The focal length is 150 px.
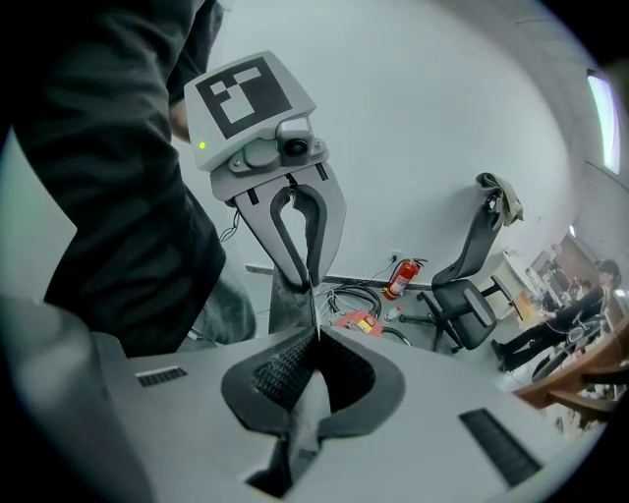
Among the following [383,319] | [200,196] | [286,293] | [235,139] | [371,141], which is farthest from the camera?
[383,319]

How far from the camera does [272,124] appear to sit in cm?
8.3

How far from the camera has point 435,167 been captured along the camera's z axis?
2.279 ft

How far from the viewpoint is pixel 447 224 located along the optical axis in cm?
89.6

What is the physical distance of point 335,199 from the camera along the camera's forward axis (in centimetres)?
13.4

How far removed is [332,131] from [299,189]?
824 millimetres

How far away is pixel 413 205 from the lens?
87.4 cm

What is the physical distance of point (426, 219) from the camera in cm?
91.3

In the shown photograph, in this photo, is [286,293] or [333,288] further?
[333,288]

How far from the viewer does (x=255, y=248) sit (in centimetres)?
123.0

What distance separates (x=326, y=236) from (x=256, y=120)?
0.363 ft

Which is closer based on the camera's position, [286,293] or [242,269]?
[286,293]

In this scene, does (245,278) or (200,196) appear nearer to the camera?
(200,196)

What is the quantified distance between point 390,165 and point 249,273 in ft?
4.830

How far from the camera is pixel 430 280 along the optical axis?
1.342 meters

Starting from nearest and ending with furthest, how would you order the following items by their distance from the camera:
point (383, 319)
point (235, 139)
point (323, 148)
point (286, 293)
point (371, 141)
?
point (235, 139) < point (323, 148) < point (286, 293) < point (371, 141) < point (383, 319)

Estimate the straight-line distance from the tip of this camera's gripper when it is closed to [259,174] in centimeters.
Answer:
12.7

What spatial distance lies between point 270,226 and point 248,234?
115.3 centimetres

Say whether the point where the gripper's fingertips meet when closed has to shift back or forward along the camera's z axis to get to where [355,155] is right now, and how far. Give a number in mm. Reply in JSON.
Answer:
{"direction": "forward", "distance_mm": 645}

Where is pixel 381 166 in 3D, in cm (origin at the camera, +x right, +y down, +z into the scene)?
(38.7, -50.2, 76.4)

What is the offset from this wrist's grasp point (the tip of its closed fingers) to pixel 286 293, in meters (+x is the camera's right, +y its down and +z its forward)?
(-0.025, -0.009, 0.045)

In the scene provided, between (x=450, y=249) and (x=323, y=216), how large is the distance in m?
1.443

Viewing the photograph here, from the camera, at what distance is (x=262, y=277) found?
1.377 metres

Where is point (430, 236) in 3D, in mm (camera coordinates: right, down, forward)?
(890, -117, 980)

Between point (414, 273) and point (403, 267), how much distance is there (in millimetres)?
106

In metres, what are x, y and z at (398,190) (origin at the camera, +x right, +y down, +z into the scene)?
(0.521, -0.389, 0.831)

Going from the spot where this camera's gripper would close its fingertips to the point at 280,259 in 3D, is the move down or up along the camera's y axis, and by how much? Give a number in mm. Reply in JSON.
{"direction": "up", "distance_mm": 45}
